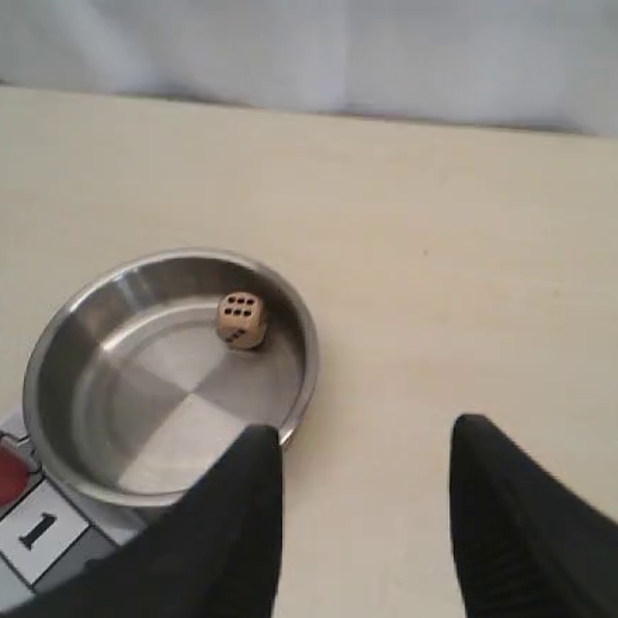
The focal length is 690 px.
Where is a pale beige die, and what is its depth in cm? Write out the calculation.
Position in the image: (240, 319)
Edge pixels: (241, 292), (241, 350)
Apparent span = 350 - 292 = 58 px
Real span ~ 3.9 cm
Depth = focal length * real span / apparent span = 690 * 3.9 / 58 = 46.4 cm
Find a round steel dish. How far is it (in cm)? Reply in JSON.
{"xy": [66, 392], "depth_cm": 44.0}
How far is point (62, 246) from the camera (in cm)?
55.2
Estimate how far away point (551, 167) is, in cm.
56.5
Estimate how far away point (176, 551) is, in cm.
7.6
